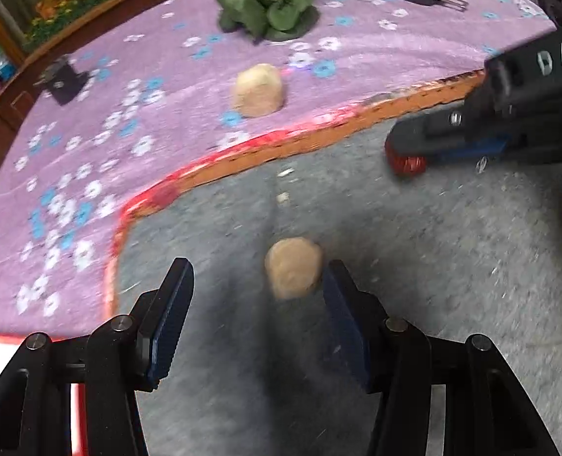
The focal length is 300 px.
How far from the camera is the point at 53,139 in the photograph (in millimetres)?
311

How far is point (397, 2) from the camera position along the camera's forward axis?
0.905 feet

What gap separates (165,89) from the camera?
279 millimetres

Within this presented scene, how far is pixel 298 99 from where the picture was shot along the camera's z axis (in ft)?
0.73

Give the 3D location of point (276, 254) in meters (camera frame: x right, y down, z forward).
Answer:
(-0.002, 0.014, 0.159)

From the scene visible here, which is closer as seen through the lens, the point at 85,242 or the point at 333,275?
the point at 333,275

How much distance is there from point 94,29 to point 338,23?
3.817 feet

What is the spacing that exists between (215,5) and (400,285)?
47.2 cm

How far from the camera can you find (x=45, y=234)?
227 millimetres

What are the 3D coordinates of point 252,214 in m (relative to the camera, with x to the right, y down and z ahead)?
(-0.017, -0.008, 0.178)

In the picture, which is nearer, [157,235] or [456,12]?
[157,235]

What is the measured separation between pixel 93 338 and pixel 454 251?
0.16 metres

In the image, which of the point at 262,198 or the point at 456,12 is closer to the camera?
the point at 262,198

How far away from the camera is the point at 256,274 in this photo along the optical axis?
162 millimetres

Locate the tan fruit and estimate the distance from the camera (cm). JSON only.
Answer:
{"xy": [293, 274], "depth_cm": 15.2}

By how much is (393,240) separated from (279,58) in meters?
0.21

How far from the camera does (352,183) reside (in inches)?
6.84

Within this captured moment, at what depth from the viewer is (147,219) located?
0.628ft

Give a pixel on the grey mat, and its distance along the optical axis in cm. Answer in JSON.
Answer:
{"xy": [408, 291], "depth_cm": 14.1}
